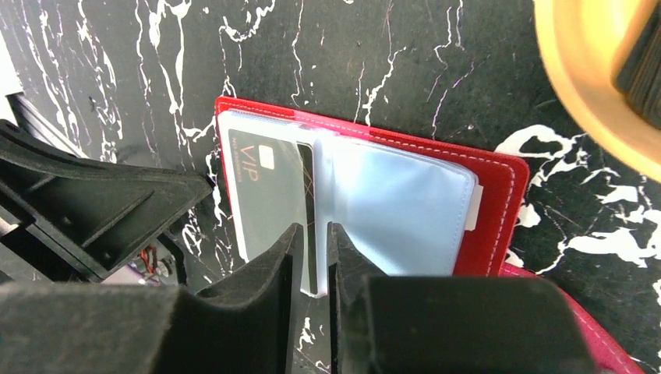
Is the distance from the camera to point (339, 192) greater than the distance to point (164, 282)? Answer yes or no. No
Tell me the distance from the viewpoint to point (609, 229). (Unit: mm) 101 mm
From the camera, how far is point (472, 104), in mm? 111 mm
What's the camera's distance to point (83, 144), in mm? 384 mm
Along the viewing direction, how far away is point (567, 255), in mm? 111 mm
